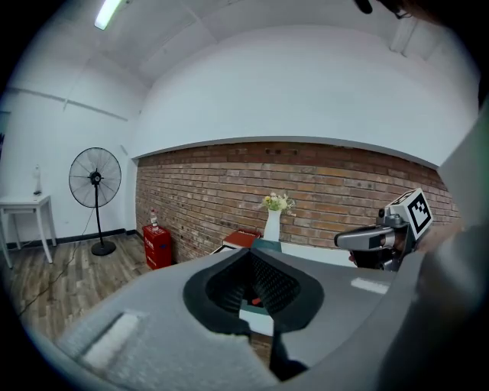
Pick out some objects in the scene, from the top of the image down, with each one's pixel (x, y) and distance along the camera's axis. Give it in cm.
1. clear plastic bottle: [153, 217]; 104.8 cm
2. white flower vase: [271, 231]; 66.0 cm
3. red box: [157, 240]; 97.6 cm

